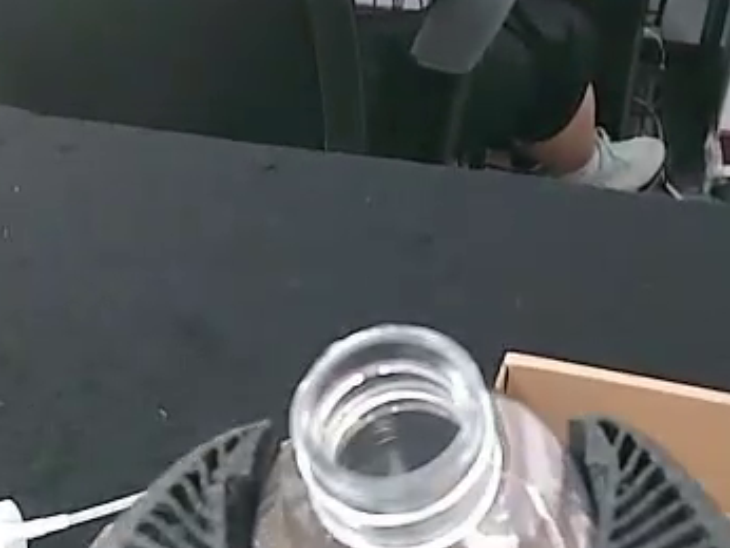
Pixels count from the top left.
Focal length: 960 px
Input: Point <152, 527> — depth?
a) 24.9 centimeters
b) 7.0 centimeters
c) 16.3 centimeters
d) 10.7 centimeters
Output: d
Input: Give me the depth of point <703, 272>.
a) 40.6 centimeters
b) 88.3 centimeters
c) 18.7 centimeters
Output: a
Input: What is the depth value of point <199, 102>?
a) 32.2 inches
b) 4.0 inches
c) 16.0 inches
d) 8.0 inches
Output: a
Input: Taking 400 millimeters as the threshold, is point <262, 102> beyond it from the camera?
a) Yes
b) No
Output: a
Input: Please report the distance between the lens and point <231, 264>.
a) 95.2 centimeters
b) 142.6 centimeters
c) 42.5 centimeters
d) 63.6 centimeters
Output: c
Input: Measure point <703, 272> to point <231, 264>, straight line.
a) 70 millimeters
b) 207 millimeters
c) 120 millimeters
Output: b
